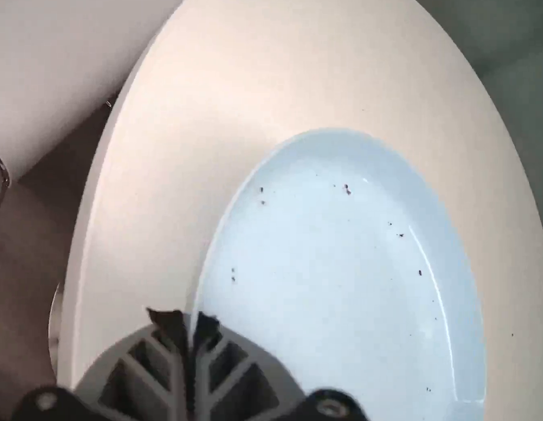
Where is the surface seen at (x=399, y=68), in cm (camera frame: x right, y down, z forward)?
(14.5, -15.8, 45.3)

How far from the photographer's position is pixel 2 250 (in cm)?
74.8

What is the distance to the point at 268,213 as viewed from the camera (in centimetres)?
15.6

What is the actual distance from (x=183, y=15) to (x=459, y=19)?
0.717 m

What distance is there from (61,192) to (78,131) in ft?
0.567

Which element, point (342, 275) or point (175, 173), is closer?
point (342, 275)

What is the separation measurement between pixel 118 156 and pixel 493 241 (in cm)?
51.3

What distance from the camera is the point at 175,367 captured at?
0.092 m

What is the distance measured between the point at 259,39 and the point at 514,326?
0.506 m

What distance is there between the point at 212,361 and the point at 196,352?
0.012 metres

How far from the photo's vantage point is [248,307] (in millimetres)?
140

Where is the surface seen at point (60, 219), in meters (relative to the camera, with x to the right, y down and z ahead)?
(-0.490, 0.019, 0.856)

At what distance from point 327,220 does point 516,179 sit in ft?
2.188

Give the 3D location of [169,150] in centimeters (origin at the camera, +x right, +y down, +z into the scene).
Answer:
(-5.3, -3.3, 20.9)

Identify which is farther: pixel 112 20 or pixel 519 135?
pixel 519 135

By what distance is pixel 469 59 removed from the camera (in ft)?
2.673

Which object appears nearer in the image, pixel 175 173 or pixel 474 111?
pixel 175 173

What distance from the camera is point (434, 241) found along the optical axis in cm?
21.4

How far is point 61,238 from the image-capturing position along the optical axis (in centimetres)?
84.6

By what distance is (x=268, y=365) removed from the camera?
0.091 meters

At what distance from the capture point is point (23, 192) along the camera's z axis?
807mm

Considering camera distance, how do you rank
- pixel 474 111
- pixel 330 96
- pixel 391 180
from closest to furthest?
1. pixel 391 180
2. pixel 330 96
3. pixel 474 111

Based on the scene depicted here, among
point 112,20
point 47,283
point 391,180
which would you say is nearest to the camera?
point 391,180
